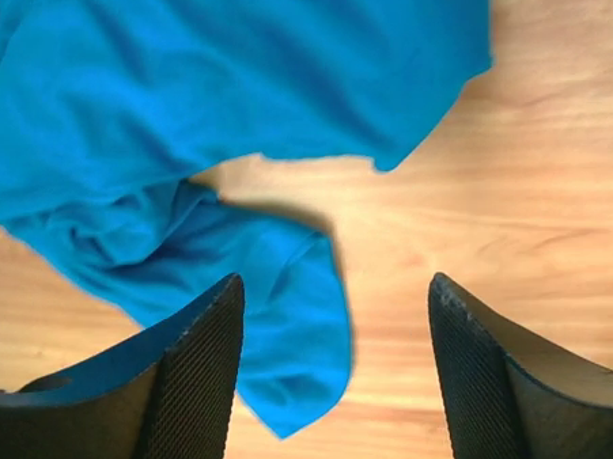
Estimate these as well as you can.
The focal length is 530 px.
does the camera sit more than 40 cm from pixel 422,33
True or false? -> False.
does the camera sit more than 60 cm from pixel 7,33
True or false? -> False.
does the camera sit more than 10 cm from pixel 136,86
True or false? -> True.
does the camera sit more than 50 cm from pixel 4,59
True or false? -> False.
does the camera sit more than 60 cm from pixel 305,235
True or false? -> False.
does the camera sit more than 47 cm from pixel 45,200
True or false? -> False.
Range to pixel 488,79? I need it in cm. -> 21.5 cm.
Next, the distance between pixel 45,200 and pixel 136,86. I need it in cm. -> 7.4 cm.
